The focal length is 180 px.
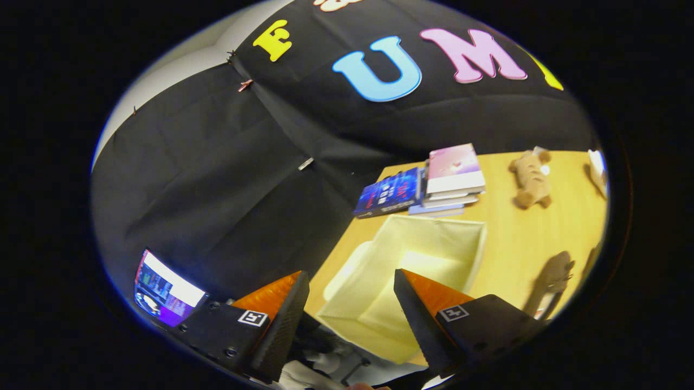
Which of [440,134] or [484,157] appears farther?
[440,134]

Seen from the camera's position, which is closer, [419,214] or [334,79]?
[419,214]

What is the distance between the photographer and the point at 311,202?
990mm

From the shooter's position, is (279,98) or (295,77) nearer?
(295,77)

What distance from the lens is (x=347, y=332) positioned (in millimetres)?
230

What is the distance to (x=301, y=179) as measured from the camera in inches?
37.75

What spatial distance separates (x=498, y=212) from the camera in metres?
0.37

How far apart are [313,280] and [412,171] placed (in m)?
0.59

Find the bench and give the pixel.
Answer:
[521, 239]

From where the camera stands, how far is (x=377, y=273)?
357 mm

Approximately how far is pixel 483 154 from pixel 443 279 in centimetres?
62.4

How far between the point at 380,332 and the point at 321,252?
76.8 centimetres

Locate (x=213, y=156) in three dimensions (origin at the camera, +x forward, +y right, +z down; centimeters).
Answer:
(64.2, -66.9, -25.5)

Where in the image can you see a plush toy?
(532, 179)

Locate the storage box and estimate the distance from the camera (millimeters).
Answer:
(411, 259), 413 millimeters

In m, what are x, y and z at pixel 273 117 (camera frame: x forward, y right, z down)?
(0.845, -0.450, -0.561)

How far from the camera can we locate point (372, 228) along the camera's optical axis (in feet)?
2.11

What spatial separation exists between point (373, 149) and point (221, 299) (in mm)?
1252

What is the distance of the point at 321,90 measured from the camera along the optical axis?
0.68m

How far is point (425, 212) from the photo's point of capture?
49.1 centimetres
